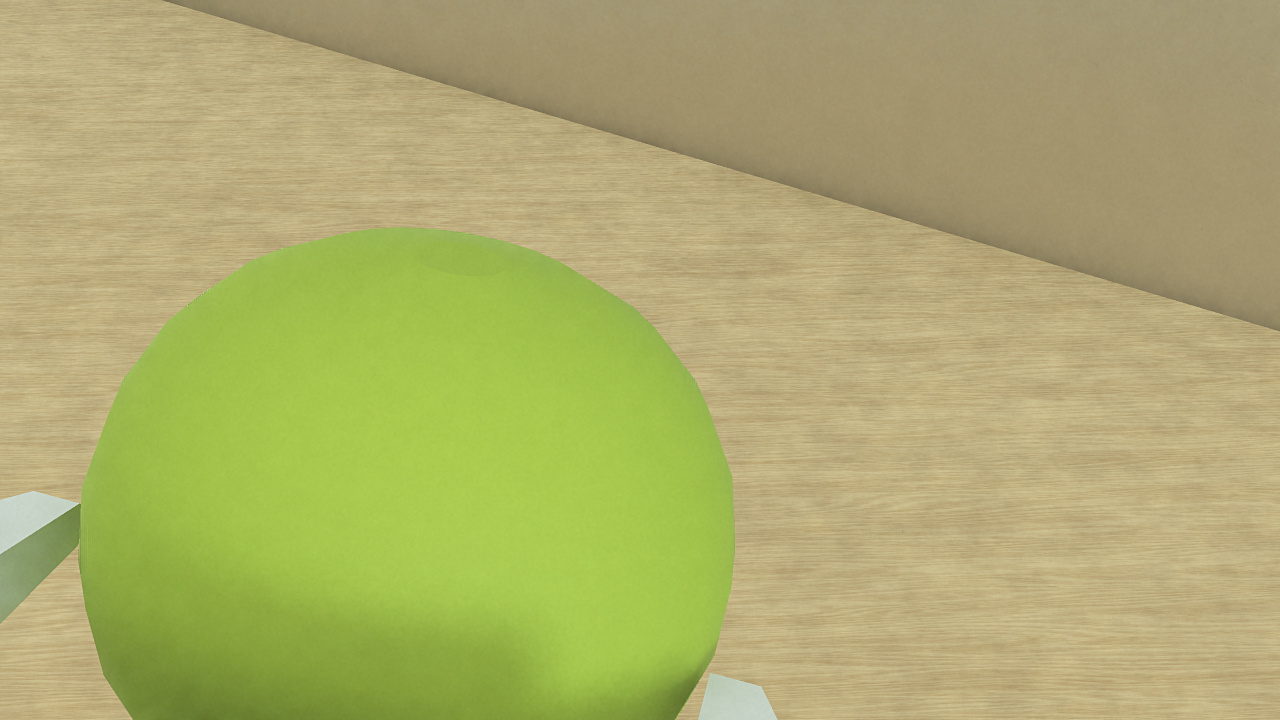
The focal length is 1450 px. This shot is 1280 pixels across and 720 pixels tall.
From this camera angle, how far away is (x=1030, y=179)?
7.589 ft

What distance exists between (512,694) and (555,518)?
0.018 m

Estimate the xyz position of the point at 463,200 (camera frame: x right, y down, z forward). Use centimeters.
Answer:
(-30.6, -27.6, 251.6)

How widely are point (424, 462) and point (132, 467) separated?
0.034 m

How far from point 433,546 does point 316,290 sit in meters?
0.034

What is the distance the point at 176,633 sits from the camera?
149 millimetres

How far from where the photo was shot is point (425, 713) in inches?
5.77

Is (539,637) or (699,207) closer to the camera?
(539,637)

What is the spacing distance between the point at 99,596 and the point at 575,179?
8.040ft

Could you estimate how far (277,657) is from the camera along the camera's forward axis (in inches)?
5.70

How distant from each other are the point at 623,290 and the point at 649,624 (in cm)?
213.1

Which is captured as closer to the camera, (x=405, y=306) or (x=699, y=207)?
(x=405, y=306)

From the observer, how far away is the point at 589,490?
0.497 feet

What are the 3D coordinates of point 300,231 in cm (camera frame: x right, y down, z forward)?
(-56.6, -21.4, 242.1)

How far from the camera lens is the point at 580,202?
2.515 meters

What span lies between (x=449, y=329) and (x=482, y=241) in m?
0.028

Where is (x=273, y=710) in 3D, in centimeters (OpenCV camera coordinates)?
(-3.7, 3.5, 14.7)

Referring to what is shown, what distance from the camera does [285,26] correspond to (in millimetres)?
3082

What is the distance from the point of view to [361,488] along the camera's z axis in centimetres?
14.4

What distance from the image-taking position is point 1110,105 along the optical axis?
2.183m
